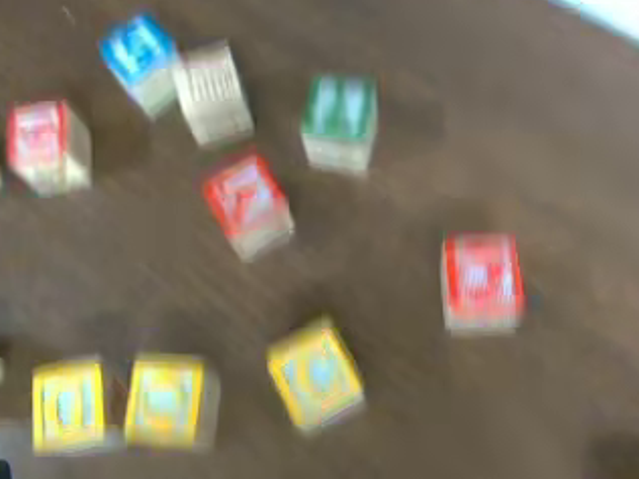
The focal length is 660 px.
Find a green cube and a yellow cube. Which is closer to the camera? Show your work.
Green cube: at (342, 114), depth ≈ 30.8 cm
Yellow cube: at (170, 421), depth ≈ 26.5 cm
Comparison: 26.5 < 30.8
Closer: yellow cube
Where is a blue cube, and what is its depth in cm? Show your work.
Position in the image: (140, 49)
Edge pixels: (121, 84), (173, 43)
Size in the image = √((173 − 121)² + (84 − 43)²) = 66 px
Actual size ≈ 3.4 cm
Depth = focal length × actual size ÷ size in the image = 660 × 3.4 ÷ 66 = 34.0 cm
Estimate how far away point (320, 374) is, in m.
0.27
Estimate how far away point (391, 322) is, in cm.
30.1
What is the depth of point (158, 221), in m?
0.33
